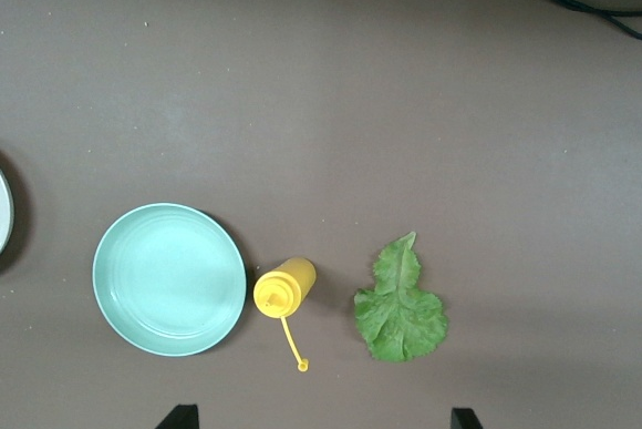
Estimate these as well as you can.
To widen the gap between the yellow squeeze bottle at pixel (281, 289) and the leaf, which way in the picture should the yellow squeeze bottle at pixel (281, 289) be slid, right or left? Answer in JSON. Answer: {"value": "left"}
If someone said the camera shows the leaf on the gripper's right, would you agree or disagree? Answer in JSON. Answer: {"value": "agree"}
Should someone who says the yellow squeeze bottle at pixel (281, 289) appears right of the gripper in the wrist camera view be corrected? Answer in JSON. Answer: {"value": "yes"}
